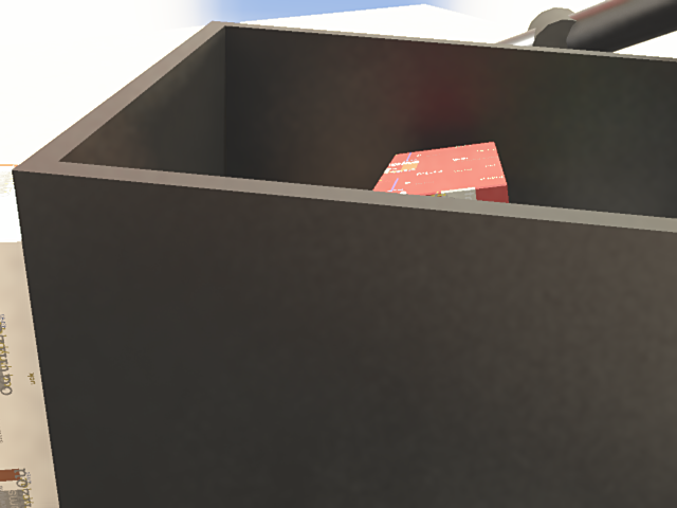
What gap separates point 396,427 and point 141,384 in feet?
0.363

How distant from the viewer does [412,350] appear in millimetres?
322

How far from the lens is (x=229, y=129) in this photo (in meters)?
0.594

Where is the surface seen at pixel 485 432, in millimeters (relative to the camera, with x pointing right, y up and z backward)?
(62, -75, -336)

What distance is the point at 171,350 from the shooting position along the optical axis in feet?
1.101

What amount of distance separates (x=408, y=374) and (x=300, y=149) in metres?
0.301

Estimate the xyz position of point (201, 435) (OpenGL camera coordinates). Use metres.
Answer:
(-0.060, -0.080, -0.354)

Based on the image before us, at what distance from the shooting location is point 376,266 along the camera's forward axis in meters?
0.307

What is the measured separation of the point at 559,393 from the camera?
32.3 cm

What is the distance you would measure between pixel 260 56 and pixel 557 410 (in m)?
0.346

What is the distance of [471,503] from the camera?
354mm

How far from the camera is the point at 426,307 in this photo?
312mm

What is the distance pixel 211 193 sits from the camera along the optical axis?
301 mm

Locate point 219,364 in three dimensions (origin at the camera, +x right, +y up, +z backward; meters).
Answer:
(-0.050, -0.046, -0.336)

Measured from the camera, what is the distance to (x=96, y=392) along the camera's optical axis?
0.350m

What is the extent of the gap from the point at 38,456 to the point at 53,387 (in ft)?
0.236

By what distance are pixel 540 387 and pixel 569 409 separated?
16mm

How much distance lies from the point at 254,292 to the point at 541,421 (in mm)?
129
